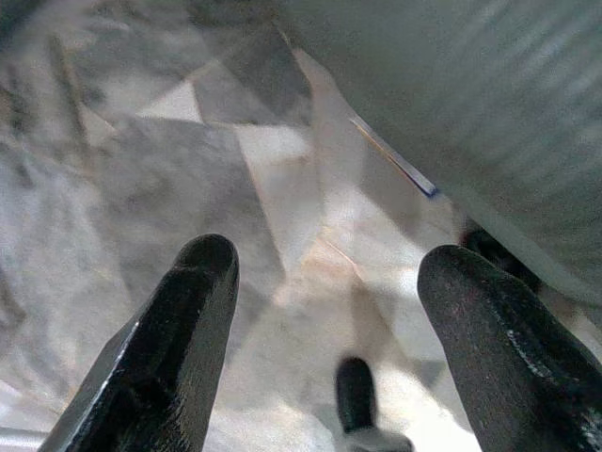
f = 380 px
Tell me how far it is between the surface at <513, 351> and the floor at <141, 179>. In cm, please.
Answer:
81.9
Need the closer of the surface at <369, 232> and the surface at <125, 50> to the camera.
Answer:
surface at <369, 232>
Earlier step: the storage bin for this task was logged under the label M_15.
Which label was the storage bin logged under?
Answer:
The storage bin was logged under the label M_15.
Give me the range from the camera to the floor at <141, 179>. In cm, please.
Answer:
78.7
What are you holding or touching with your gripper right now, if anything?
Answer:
Nothing that can be seen.
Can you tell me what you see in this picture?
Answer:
Two dark gripper fingers point toward a floor patterned with irregular grey and pale pieces, with a large grey-green surface at the upper right, a thin whitish strip with a blue end beside it, and a dark shoe-like shape near the bottom.
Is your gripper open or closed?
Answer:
The gripper is open.
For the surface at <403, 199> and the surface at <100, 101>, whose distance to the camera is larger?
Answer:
surface at <100, 101>
